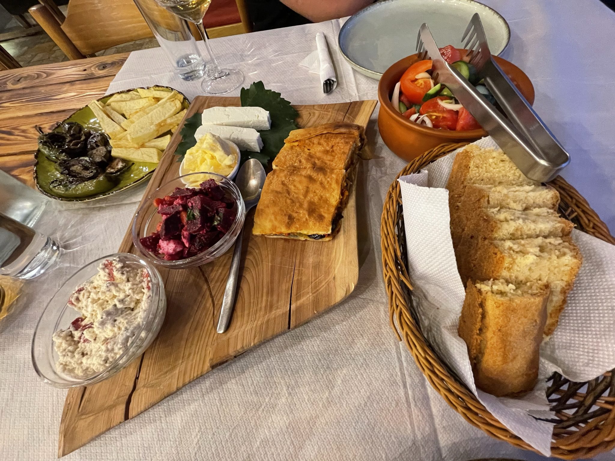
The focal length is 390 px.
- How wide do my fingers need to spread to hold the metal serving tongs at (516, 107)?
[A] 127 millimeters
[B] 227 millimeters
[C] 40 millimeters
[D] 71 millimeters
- C
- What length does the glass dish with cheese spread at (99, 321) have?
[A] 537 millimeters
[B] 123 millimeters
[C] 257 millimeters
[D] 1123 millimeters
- B
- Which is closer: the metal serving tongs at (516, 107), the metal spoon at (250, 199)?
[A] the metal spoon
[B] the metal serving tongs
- B
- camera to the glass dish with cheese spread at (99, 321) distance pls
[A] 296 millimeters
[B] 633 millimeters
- A
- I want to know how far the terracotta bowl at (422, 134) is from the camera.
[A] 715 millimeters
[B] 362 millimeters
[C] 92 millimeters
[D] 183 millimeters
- B
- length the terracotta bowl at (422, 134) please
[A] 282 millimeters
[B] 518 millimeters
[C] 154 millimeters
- C
